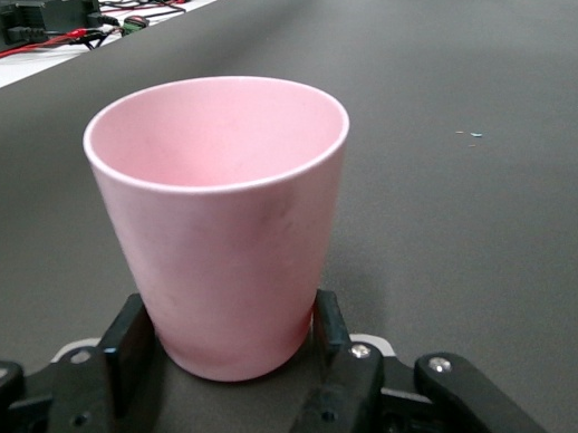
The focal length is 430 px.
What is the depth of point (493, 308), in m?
0.166
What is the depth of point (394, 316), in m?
0.164
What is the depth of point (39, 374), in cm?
11.4
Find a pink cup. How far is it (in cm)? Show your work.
Location: (217, 170)
Endpoints: (176, 363), (225, 77)
Span in pixels = sqrt((225 - 176)^2 + (363 - 77)^2) = 290 px
Real span: about 9.6 cm
Distance = focal length * real span / span in pixels = 430 * 9.6 / 290 = 14.2 cm
